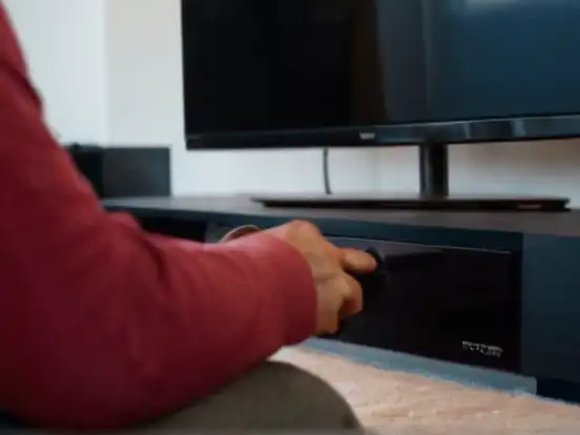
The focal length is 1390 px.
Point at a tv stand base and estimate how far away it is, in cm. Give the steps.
Pixel: (419, 204)
Edges: (252, 198), (567, 204)
Size in pixels = sqrt((567 - 252)^2 + (204 - 198)^2) = 315 px
Actual size ≈ 52.0 cm
Distance from the camera = focal length * actual size / size in pixels = 1390 * 52.0 / 315 = 229.5 cm
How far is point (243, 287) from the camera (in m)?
1.117
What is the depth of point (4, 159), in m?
1.032
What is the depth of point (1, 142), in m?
1.032
